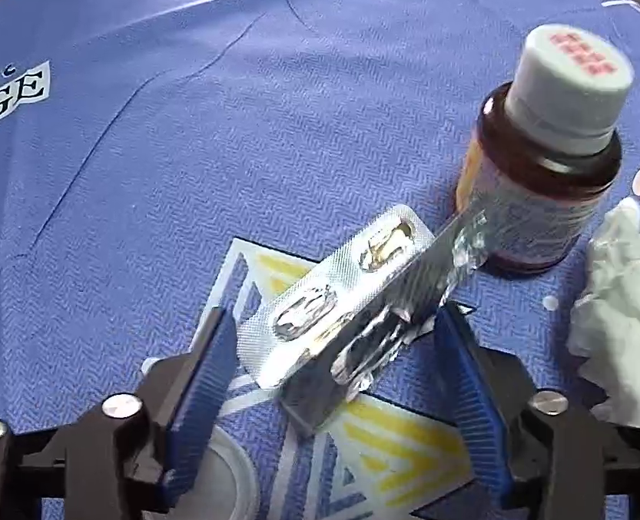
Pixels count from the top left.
### Say the depth of the surface at (x=481, y=385).
8.6 centimetres.

### Estimate the camera's range to the surface at (x=250, y=236).
15.9 centimetres.

### Which is the more distant of the surface at (x=170, y=10) and the surface at (x=509, y=144)?
The surface at (x=170, y=10).

